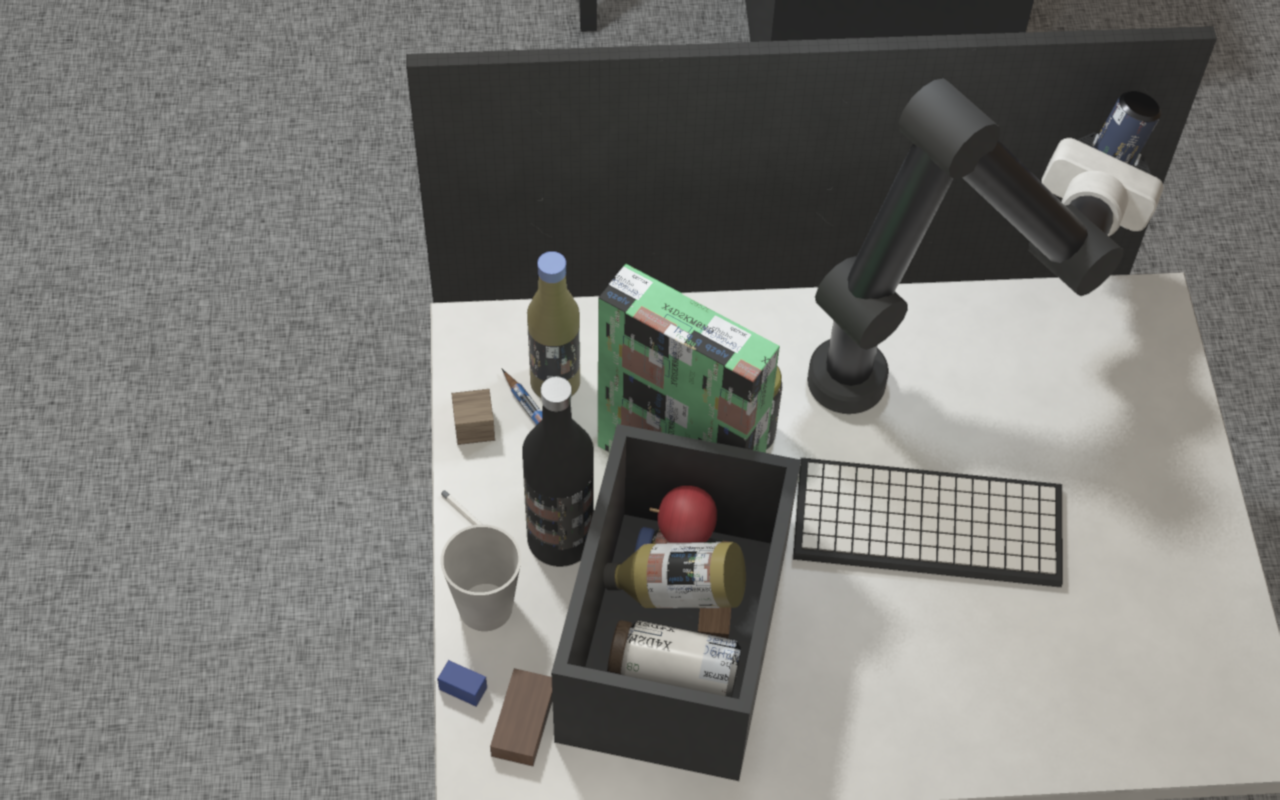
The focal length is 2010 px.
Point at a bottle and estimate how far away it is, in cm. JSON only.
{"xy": [558, 480], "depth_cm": 209.1}
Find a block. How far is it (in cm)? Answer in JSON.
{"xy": [462, 683], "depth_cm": 213.4}
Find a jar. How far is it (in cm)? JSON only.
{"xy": [674, 657], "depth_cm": 210.6}
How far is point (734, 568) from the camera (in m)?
2.12
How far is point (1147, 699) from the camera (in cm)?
217.1
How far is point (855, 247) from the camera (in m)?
2.66
